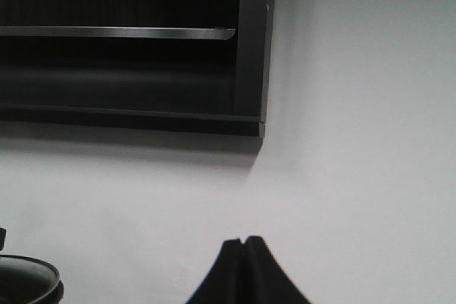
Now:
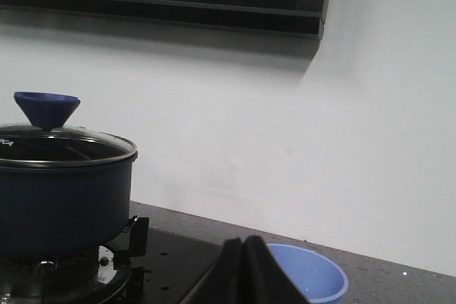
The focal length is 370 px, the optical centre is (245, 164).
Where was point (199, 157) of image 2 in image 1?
[147, 261]
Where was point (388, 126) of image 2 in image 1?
[339, 217]
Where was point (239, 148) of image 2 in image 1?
[190, 249]
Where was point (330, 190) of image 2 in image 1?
hidden
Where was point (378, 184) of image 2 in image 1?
[336, 277]
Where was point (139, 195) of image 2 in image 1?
out of view
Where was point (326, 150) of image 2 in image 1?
[280, 245]
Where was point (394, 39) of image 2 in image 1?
[332, 133]
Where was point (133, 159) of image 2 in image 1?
[58, 297]
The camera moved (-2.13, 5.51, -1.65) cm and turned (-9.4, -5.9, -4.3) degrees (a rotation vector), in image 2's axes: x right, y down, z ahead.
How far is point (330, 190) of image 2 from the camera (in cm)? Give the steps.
Match in image 1: hidden, so can't triangulate
Depth ~ 57.4 cm
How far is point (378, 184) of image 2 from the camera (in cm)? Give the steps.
Match in image 1: (336, 277)
Lens distortion: small
With the camera's turn undone = (336, 277) rotated by (9.4, 5.9, 4.3) degrees = (367, 223)
Shift in y = 223 - 184 = 39 px
Pixels from centre = 223 - 164 = 59 px
Depth = (focal length * move down - pixels from centre * move ahead) / shift = (370 * 5.51 - 59 * (-1.65)) / 39 = (2038.7 - (-97.35)) / 39 = 2136.05 / 39 = 54.8 cm
